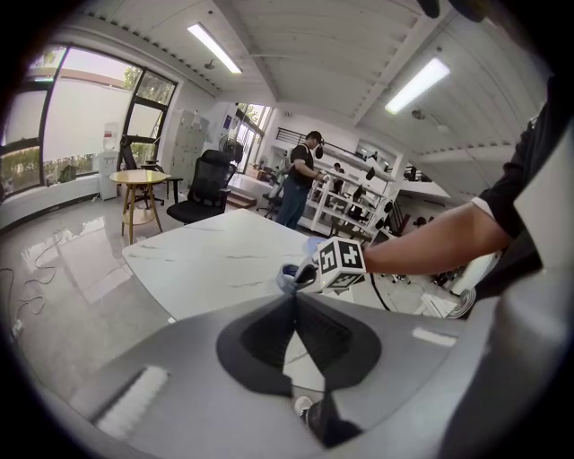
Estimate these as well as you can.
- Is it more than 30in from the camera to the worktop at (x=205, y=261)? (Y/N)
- N
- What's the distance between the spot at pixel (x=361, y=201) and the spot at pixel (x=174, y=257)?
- 127.2in
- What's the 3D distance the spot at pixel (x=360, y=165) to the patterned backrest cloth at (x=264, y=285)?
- Patterned backrest cloth not found
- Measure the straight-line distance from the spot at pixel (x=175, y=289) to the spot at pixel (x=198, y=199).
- 61.9in
